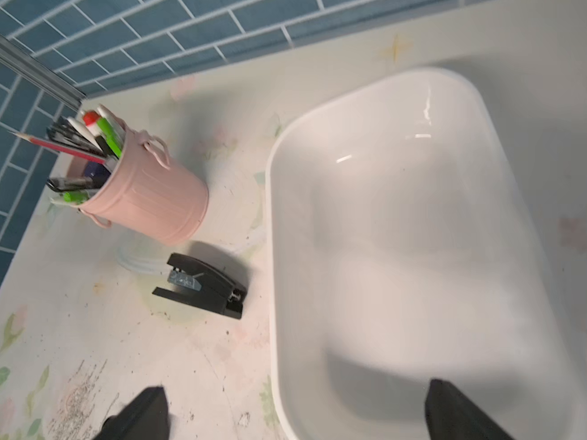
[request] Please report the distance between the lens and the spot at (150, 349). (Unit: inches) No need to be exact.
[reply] The camera is 14 in from the spot at (150, 349).
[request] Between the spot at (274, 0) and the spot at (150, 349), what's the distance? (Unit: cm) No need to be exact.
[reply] They're about 44 cm apart.
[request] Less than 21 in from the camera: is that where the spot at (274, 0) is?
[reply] yes
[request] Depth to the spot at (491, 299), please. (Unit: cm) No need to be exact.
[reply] Its depth is about 22 cm.
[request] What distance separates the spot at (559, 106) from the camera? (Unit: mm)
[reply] Estimated at 257 mm.
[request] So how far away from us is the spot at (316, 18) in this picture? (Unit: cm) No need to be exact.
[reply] It's roughly 41 cm from the lens.
